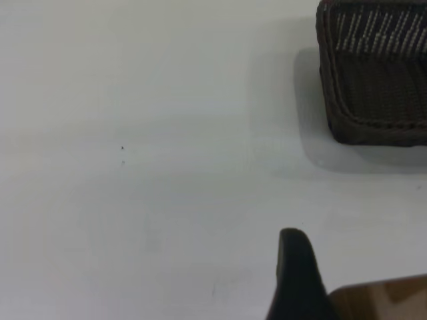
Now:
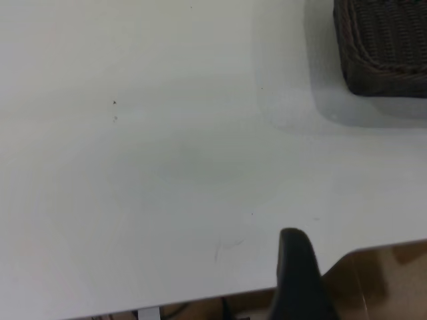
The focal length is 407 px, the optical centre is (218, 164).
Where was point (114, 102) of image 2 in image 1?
[122, 147]
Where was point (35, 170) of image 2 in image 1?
[46, 209]
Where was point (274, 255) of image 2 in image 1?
[266, 291]
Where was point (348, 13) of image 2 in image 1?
[331, 73]
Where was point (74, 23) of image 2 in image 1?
[86, 75]
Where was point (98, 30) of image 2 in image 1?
[108, 82]
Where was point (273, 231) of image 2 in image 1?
[265, 268]
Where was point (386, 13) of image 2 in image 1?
[367, 70]
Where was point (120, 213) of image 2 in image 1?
[124, 250]
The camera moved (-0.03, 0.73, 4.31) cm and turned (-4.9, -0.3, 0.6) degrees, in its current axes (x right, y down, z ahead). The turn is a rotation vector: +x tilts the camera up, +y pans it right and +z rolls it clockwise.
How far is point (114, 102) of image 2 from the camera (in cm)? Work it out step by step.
Match in image 1: (122, 147)
Lens distortion: small
Without the rotation = (122, 147) rotated by (4.9, 0.3, -0.6) degrees = (123, 113)
Shift in y = 113 - 102 = 11 px
Pixels from centre = 113 - 164 = -51 px
Depth = (focal length * move down - pixels from centre * move ahead) / shift = (407 * 0.73 - (-51) * 4.31) / 11 = (297.11 - (-219.81)) / 11 = 516.92 / 11 = 47.0 cm
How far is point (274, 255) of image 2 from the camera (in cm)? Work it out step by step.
Match in image 1: (266, 291)
Lens distortion: small
Without the rotation = (266, 291) rotated by (4.9, 0.3, -0.6) degrees = (268, 253)
Shift in x = 268 - 274 = -6 px, too small to triangulate
Depth: about 41.0 cm
